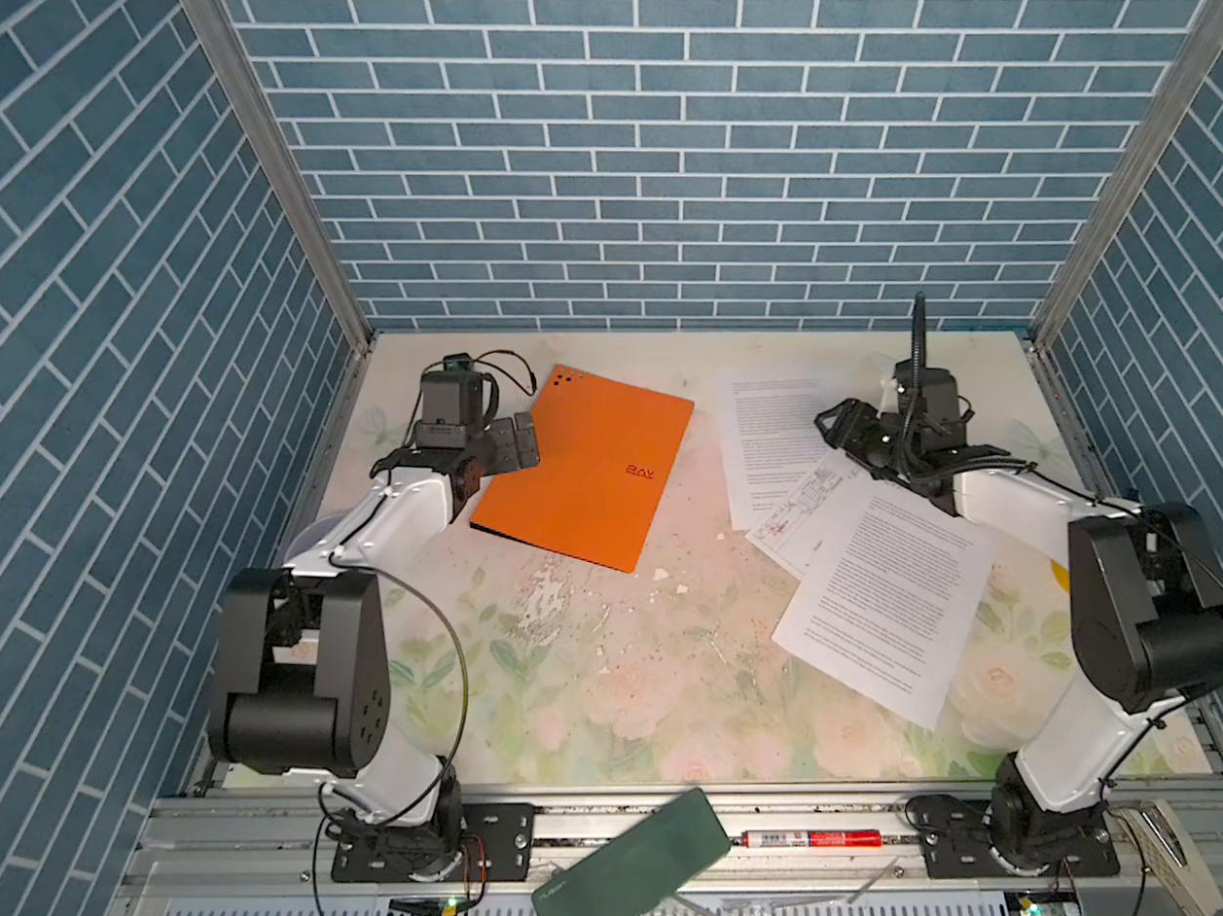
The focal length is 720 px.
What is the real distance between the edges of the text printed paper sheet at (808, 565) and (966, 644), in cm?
21.6
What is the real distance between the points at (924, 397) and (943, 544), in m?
0.317
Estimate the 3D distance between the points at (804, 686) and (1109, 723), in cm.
38.2
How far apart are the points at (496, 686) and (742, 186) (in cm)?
75.6
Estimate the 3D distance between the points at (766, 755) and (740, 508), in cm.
32.5
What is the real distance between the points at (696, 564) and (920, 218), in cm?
62.8
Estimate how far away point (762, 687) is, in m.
0.859
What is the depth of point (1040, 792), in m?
0.641
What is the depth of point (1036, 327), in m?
1.273
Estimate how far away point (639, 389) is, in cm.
117.3
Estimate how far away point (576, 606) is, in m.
0.924
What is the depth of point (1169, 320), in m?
0.967
